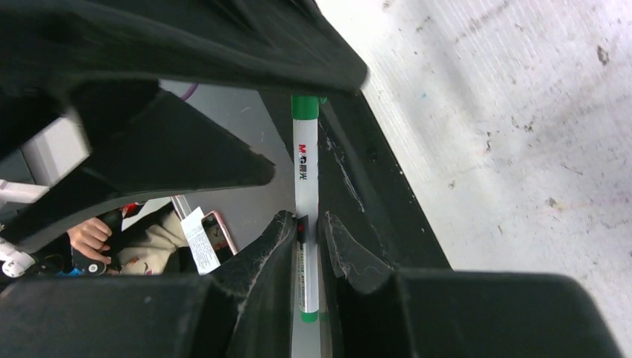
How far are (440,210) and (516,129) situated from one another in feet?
0.303

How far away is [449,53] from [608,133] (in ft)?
0.370

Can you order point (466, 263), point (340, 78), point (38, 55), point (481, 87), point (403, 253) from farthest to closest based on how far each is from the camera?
point (403, 253)
point (466, 263)
point (481, 87)
point (340, 78)
point (38, 55)

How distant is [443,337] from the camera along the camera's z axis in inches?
1.12

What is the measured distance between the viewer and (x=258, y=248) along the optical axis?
0.095 metres

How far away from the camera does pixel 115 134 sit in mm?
156

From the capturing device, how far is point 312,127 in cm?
13.1

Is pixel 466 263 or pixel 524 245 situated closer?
pixel 524 245

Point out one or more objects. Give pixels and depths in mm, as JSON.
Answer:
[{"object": "green marker", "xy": [305, 179], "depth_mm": 137}]

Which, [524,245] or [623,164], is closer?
[623,164]

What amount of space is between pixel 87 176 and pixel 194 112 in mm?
61

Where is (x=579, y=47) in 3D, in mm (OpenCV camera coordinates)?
(158, -78, 191)

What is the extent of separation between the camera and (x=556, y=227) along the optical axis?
22.7cm

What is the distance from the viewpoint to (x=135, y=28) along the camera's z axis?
0.213ft

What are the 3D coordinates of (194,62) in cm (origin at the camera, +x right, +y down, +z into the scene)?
(-2.8, -2.8, 7.6)

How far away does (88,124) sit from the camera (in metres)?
0.137

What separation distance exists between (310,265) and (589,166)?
19.2 cm

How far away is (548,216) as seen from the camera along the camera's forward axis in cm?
22.8
